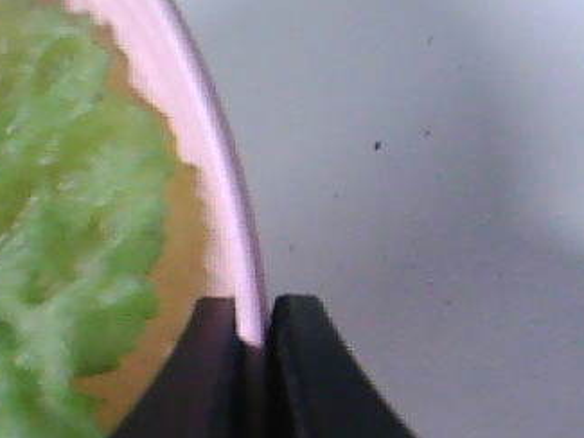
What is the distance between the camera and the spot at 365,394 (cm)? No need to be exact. Close to 9 centimetres.
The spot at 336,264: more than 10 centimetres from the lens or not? yes
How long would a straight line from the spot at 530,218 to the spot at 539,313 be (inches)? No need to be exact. roughly 1 inch
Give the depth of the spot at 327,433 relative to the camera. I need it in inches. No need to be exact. The spot at 327,433 sits about 3 inches away.
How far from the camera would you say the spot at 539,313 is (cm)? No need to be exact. 21 centimetres, roughly.
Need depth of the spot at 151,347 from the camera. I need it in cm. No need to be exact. I'd estimate 13 centimetres.
